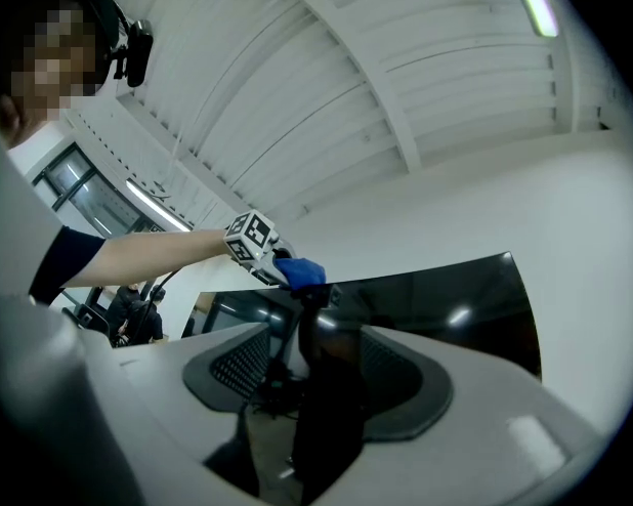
Pixel (183, 313) is at a depth of 2.1 m.
Pixel (304, 124) and pixel (183, 313) are 3.3 m apart.
The scene depth at pixel (303, 184) is 1.5 m.
The distance from the camera to pixel (258, 128) is 1.1 m.
Pixel (331, 220) has a depth from the camera of 1.3 m.
Depth-wise, pixel (209, 185) exceeds pixel (304, 124) by 0.5 m.
From where the picture was taken, pixel (320, 313) is about 0.3 m away.
